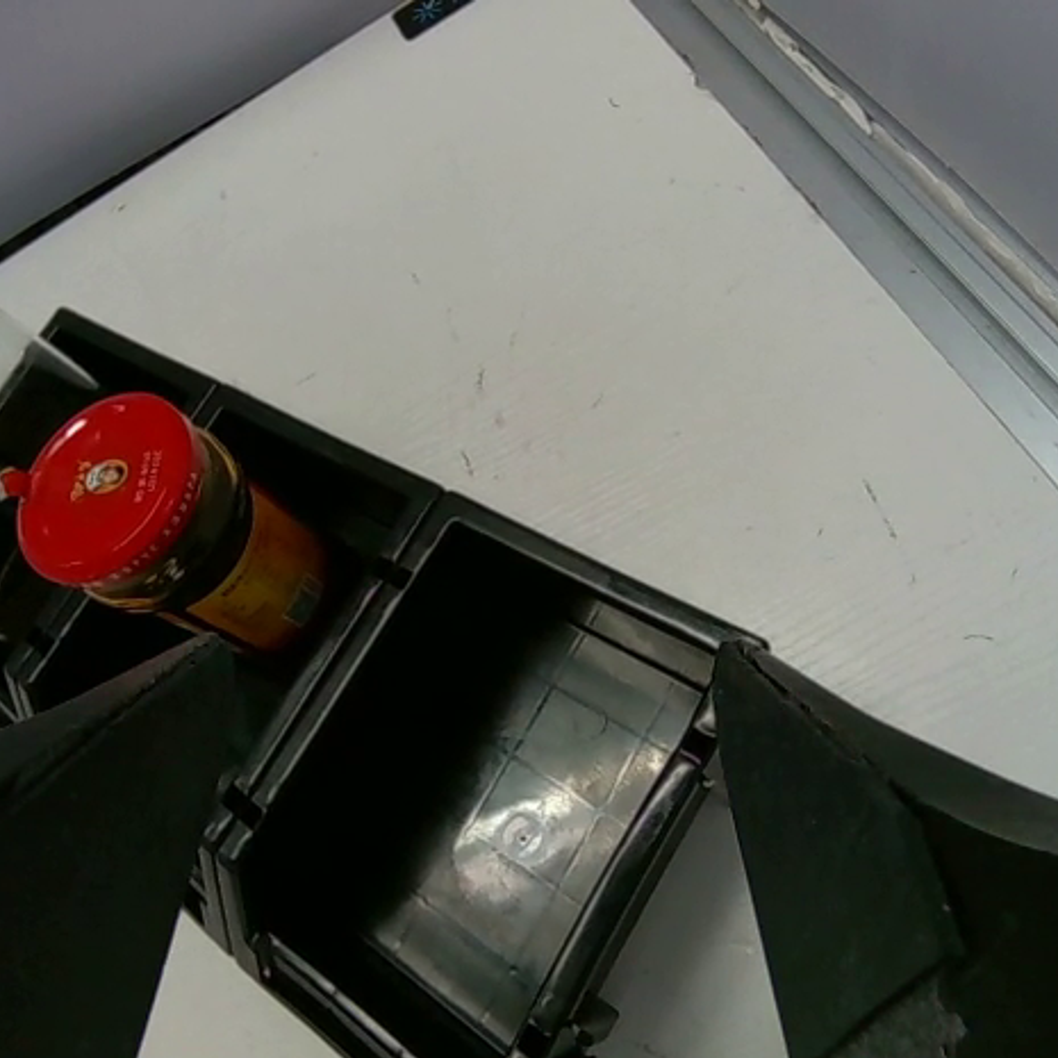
Prompt: I need the width of the red-lidded jar located at 142,517.
[A] 59 millimeters
[B] 27 millimeters
Response: A

Prompt: How far from the camera would you say the red-lidded jar located at 142,517 is?
[A] 749 millimeters
[B] 264 millimeters
[C] 445 millimeters
[D] 1261 millimeters
Response: B

Prompt: What would the red-lidded jar located at 142,517 measure tip to tip?
[A] 106 millimeters
[B] 52 millimeters
Response: A

